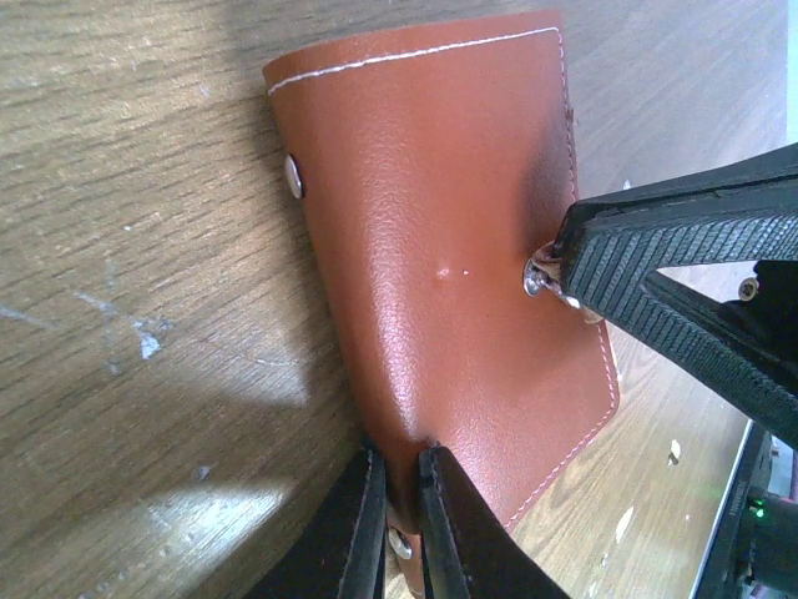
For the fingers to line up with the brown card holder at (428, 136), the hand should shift 0.4 centimetres to the right.
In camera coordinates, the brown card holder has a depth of 7.7 centimetres.
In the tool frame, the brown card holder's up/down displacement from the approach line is 6.3 centimetres up.
